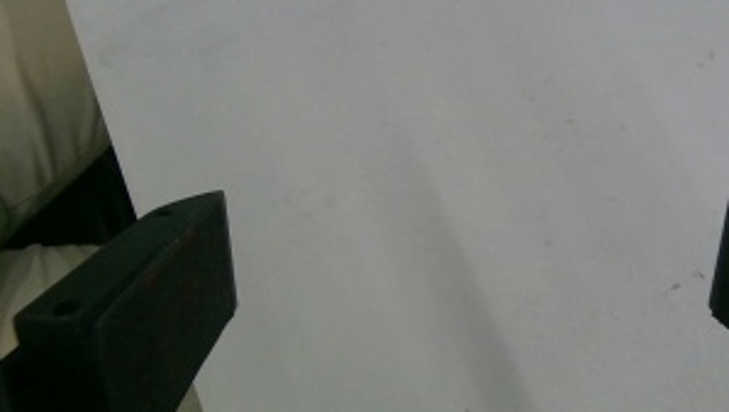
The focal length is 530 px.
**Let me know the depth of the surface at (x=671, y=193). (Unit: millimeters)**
222

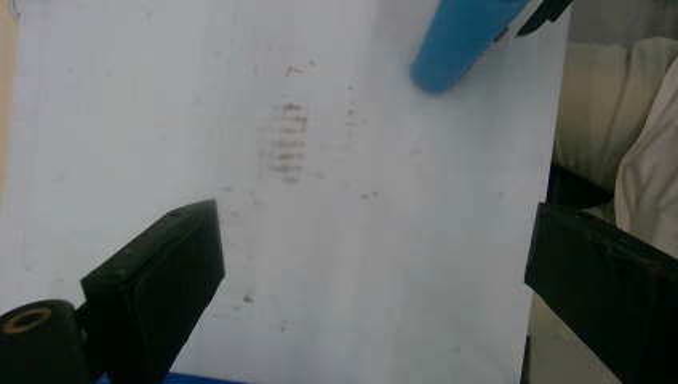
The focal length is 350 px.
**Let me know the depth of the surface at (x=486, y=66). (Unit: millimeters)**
313

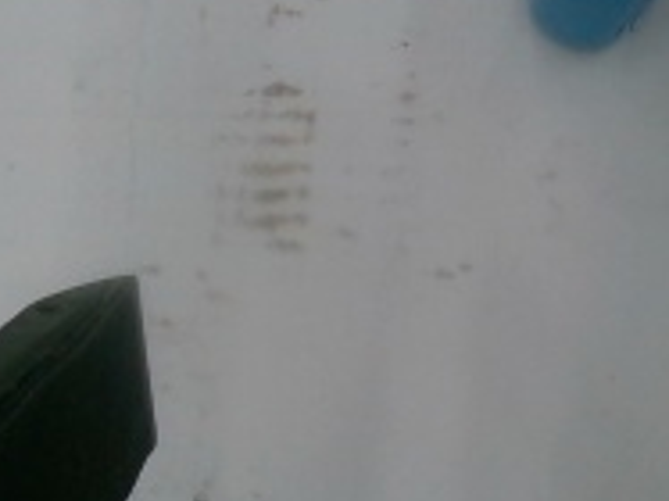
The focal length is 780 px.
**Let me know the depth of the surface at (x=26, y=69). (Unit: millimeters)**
355

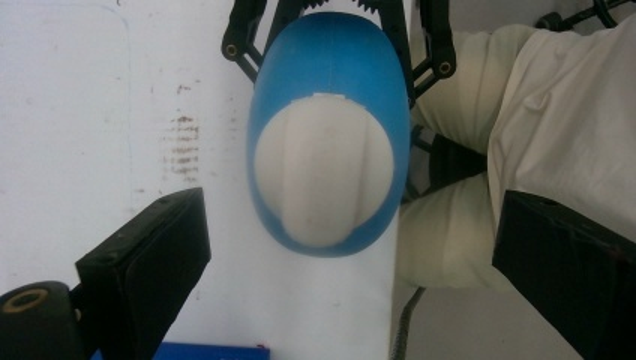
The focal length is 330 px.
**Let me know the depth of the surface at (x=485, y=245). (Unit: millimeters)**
471

